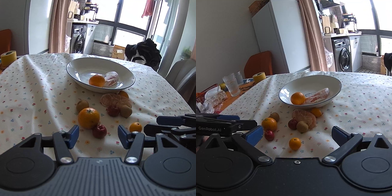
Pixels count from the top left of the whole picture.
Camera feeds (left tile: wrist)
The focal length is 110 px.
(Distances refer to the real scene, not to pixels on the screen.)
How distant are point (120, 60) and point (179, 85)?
74.1 cm

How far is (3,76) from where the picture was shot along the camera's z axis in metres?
0.273

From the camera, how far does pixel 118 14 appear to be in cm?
212.2

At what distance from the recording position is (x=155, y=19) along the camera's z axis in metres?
1.714

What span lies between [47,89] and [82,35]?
1871mm

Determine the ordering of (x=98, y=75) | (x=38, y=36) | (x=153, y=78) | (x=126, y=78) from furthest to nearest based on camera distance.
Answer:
(x=38, y=36) > (x=153, y=78) > (x=126, y=78) > (x=98, y=75)

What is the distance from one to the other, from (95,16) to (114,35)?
2.240 ft

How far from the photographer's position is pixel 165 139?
0.078 meters

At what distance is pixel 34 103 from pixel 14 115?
0.057 meters

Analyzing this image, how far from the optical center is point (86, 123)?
0.617 feet

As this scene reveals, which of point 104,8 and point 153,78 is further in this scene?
point 104,8

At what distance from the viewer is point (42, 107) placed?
0.214 metres

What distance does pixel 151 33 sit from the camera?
6.873ft

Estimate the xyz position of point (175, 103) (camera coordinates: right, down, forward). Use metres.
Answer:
(0.276, 0.019, 0.329)

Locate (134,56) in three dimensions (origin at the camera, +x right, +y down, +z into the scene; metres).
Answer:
(0.419, -0.489, 1.191)

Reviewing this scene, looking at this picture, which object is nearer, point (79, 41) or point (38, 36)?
point (38, 36)

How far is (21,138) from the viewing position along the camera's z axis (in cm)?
15.5

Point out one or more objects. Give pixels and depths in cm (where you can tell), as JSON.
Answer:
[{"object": "yellow tape roll", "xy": [8, 57], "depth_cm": 34.1}, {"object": "tiny orange", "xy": [123, 94], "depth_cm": 28.2}, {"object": "white plate", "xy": [82, 71], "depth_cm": 35.8}, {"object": "small red apple", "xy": [99, 130], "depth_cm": 18.6}, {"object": "grey chair", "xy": [183, 75]}, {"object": "peeled mandarin", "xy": [115, 100], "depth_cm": 25.8}]
